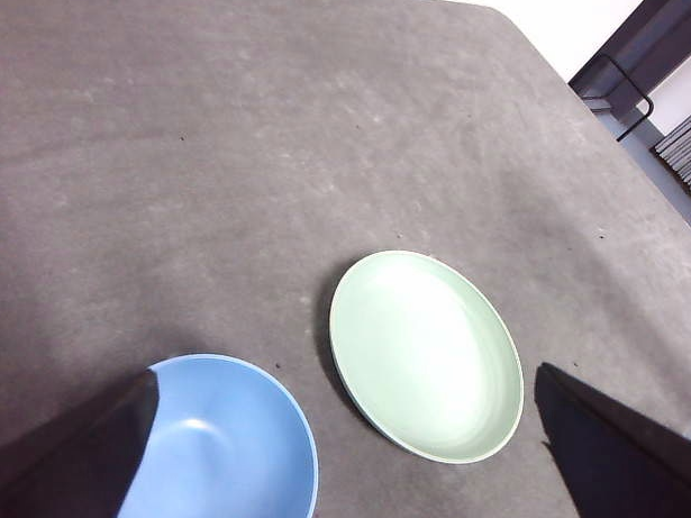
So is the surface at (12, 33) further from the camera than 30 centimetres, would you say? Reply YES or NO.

YES

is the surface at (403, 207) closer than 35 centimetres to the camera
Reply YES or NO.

NO

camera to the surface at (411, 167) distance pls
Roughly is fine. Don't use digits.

Sixty-three centimetres

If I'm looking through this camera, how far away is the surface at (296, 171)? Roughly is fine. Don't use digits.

Fifty-four centimetres

